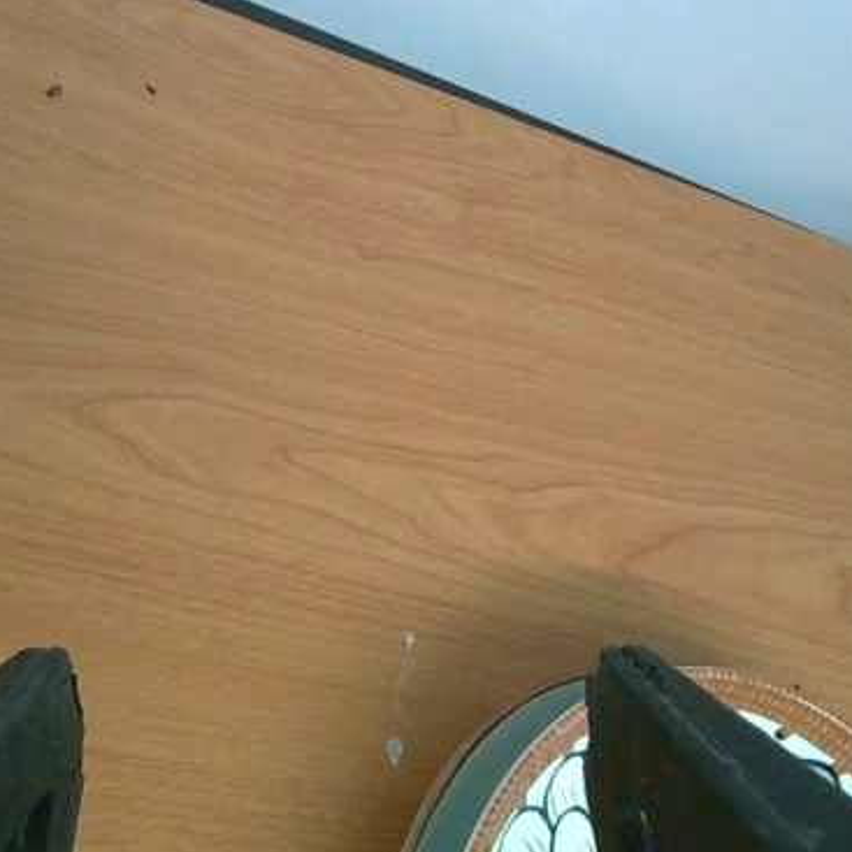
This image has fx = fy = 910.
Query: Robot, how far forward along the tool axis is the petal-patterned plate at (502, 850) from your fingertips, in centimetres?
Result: Depth-wise, along the approach, the petal-patterned plate at (502, 850) lies in front of the fingers by 9 centimetres.
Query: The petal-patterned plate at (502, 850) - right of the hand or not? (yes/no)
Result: Yes
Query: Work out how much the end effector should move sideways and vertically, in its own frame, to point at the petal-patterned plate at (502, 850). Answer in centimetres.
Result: The alignment correction needed for the petal-patterned plate at (502, 850) in the gripper frame is 5 centimetres to the right and 14 centimetres down.
